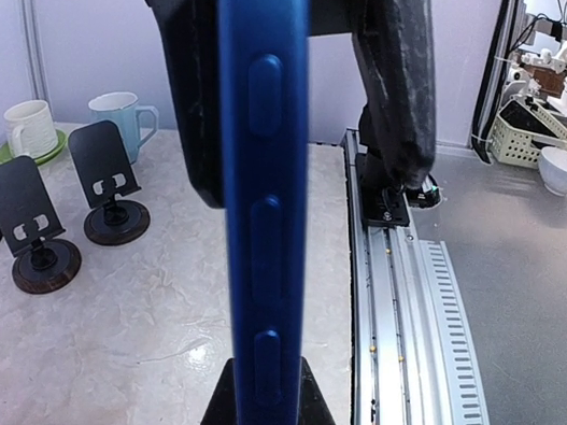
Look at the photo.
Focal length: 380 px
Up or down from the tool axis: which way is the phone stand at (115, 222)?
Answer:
down
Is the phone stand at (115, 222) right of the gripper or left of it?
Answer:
left
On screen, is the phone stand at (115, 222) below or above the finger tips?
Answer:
above
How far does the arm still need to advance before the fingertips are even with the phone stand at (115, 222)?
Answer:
34.8 centimeters
